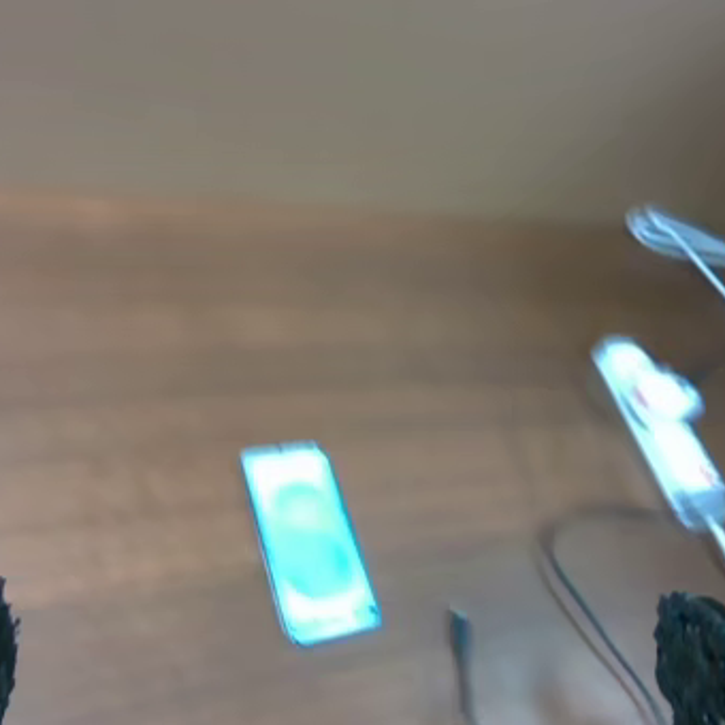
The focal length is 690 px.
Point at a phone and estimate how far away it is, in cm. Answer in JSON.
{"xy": [312, 553], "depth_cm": 51.1}
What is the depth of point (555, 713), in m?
0.510
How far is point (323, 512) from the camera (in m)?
0.534
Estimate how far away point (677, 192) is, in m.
0.914
